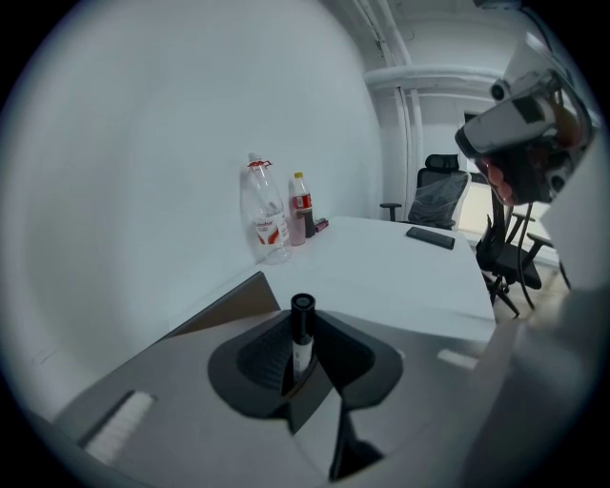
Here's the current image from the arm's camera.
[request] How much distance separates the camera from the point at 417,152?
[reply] 50.0 inches
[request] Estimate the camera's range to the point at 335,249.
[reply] 16.9 inches
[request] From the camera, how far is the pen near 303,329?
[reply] 3.8 inches
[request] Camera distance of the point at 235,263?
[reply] 13.9 inches
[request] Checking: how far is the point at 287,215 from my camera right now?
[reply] 19.0 inches
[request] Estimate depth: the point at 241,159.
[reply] 12.4 inches
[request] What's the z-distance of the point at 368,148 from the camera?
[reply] 39.4 inches
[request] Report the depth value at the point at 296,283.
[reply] 12.4 inches
